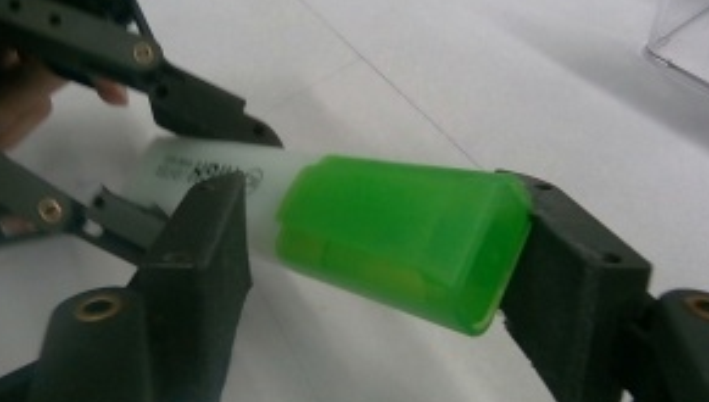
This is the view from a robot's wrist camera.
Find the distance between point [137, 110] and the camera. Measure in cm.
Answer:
26.0 cm or so.
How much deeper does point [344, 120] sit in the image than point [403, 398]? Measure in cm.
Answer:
By about 7.0 cm.
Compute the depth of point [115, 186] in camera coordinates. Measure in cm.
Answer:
I'd say 23.4 cm.
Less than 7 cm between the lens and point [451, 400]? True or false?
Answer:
False
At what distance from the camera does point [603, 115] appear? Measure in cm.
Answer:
Depth: 20.2 cm.
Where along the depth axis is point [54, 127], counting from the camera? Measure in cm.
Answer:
It's roughly 26.5 cm from the lens.
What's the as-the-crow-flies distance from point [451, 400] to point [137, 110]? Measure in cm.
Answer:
It's about 20.2 cm.
